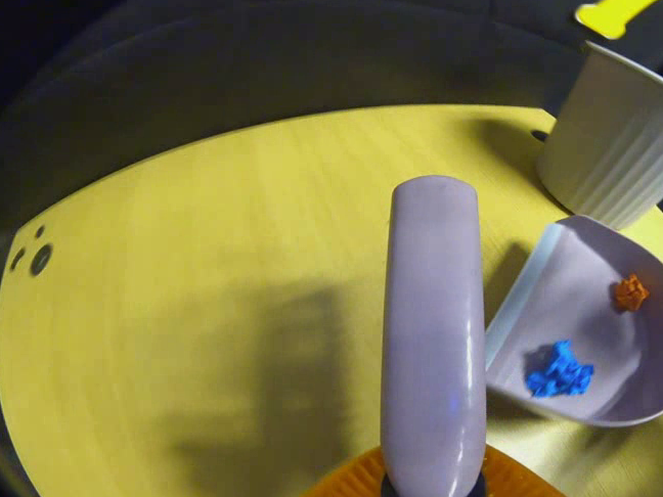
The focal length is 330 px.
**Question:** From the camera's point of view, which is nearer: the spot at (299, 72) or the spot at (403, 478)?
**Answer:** The spot at (403, 478)

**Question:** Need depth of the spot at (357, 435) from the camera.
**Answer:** Approximately 18.0 cm

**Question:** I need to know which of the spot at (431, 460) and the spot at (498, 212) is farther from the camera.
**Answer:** The spot at (498, 212)

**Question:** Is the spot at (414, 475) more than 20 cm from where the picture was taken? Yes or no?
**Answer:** No

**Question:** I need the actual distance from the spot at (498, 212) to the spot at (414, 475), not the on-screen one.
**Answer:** Approximately 29.5 cm

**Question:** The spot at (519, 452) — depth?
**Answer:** Approximately 14.9 cm

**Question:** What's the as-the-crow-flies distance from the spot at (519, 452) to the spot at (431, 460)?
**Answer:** Approximately 13.9 cm

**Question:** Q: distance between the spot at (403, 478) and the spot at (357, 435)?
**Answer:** Approximately 11.5 cm

